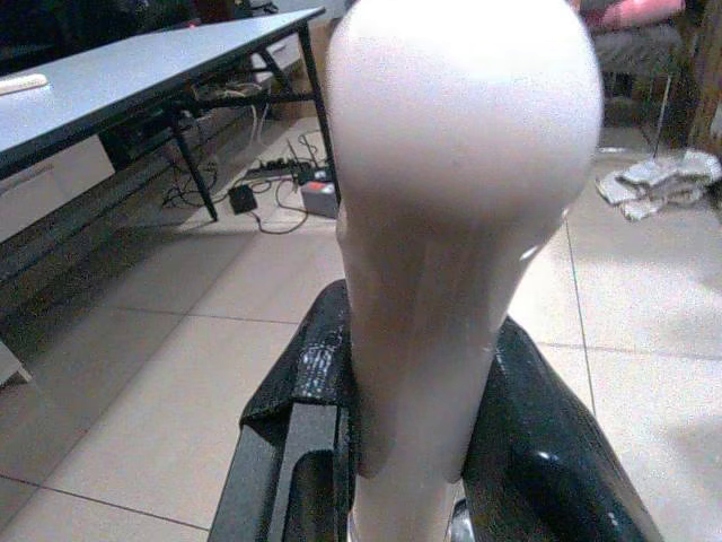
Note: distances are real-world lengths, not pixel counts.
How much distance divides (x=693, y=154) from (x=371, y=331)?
1.554 meters

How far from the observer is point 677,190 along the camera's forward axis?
1259mm

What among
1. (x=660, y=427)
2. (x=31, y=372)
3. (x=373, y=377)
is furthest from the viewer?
(x=31, y=372)

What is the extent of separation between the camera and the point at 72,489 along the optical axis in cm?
84.3

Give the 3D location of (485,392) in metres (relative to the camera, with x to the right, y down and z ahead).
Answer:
(0.017, 0.017, 0.066)

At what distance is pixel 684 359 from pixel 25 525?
1.247 m

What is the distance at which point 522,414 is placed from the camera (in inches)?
2.33

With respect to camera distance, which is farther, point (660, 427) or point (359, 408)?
point (660, 427)

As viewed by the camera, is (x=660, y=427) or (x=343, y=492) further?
(x=660, y=427)

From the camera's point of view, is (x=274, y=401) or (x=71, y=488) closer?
(x=274, y=401)

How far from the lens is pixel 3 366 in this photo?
1.039 m

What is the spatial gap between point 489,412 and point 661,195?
58.52 inches

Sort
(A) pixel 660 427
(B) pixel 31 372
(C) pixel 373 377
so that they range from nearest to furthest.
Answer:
(C) pixel 373 377 < (A) pixel 660 427 < (B) pixel 31 372

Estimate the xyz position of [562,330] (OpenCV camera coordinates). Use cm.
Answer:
(41.9, 12.5, 98.1)

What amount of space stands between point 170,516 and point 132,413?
0.267 meters

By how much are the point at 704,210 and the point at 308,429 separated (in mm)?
1499

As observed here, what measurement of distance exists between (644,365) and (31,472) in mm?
1206

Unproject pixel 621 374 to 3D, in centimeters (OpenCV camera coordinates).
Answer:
(48.8, 19.6, 87.8)

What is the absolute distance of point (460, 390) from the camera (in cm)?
6.1

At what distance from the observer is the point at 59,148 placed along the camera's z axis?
558 mm

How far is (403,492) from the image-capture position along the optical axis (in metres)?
0.076

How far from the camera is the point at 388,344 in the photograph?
0.056 m

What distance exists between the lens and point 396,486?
0.075m
